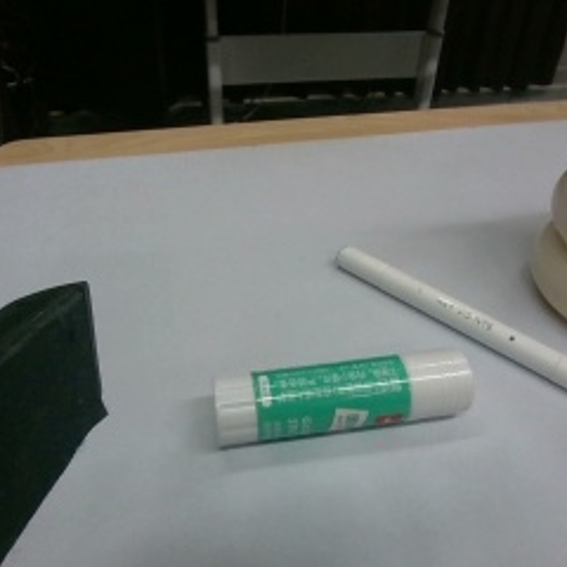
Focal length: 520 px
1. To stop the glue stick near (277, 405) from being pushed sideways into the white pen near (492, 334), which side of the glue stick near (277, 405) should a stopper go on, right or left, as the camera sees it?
right
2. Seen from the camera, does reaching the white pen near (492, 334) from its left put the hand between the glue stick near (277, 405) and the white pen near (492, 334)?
yes
